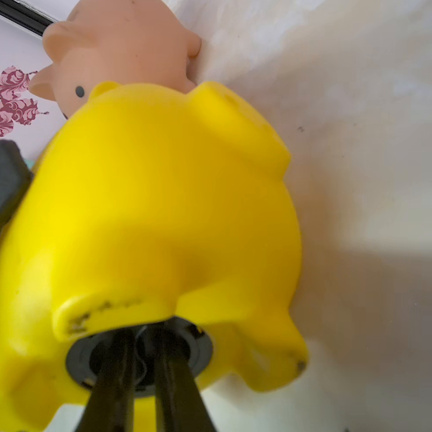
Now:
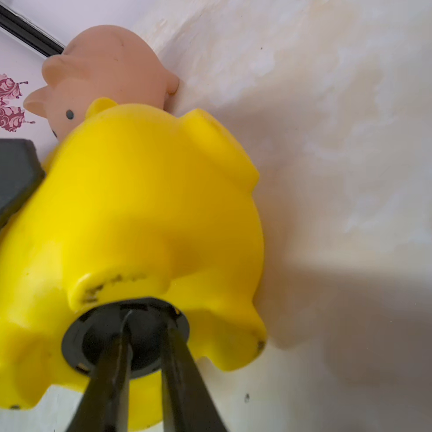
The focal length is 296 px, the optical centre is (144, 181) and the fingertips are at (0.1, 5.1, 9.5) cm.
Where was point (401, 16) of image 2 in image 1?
out of view
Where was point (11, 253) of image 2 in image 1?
[3, 270]
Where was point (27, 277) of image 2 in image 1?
[19, 297]
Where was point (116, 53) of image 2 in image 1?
[126, 12]
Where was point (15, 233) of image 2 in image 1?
[6, 247]
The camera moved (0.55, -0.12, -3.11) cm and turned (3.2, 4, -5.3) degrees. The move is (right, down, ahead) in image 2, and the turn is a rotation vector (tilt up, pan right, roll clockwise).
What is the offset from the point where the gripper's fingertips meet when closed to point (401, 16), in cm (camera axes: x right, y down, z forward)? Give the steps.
Match in image 1: out of view, so can't triangulate
Depth by eye ≈ 12.7 cm
Right of the camera ≈ 11.1 cm
Down from the camera ≈ -6.6 cm
Offset = (right, down, depth) - fingertips = (11.1, -6.6, 12.7) - (0.1, 5.1, 9.5) = (11.0, -11.7, 3.2) cm
Between the fingers? no
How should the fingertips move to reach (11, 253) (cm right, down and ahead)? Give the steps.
Match in image 1: (3, 270)
Lens distortion: small
Corrected for the turn = (3, 270) rotated by (-3.2, -4, 5.3) degrees = (-35, 277)
Parallax in x = -35 - 11 = -46 px
Pixels from centre = -35 - 144 = -179 px
Depth = (focal length × move right - pixels from centre × move ahead) / parallax = (296 × 0.55 - (-179) × (-3.11)) / (-46) = (162.8 - 556.69) / (-46) = -393.89 / (-46) = 8.6 cm
Right of the camera = (x - centre x) × depth / focal length = (11 - 144) × 8.6 / 296 = -3.9 cm
Down from the camera = (y - centre y) × depth / focal length = (253 - 181) × 8.6 / 296 = 2.1 cm
Offset = (right, down, depth) - fingertips = (-3.9, 2.1, 8.6) - (0.1, 5.1, 9.5) = (-4.0, -3.0, -0.9) cm
Between the fingers? no
